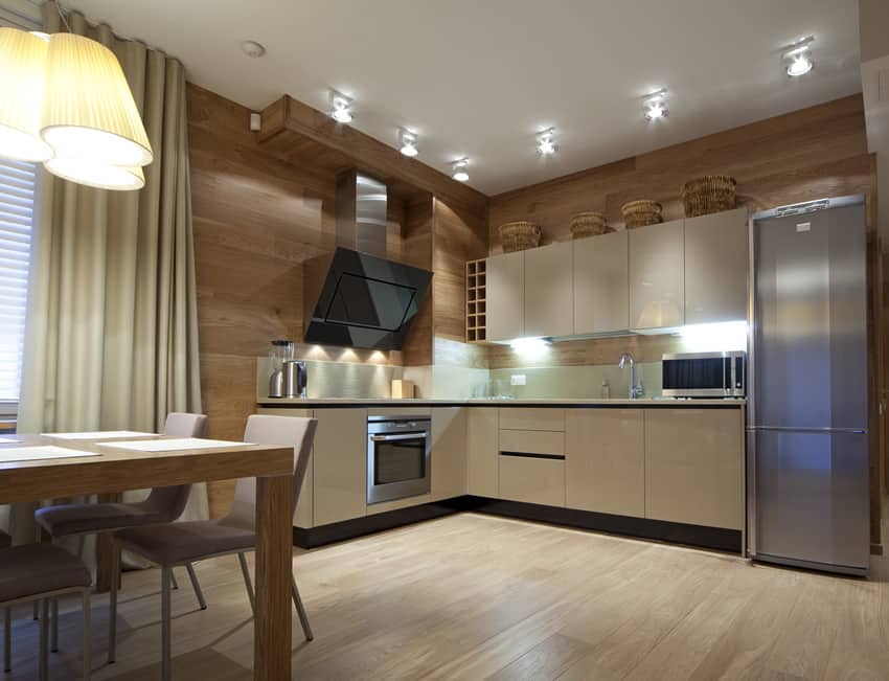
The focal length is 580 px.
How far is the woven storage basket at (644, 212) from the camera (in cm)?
412.1
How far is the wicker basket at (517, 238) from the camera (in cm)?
482.6
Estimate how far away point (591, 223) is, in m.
4.426
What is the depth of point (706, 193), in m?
3.783
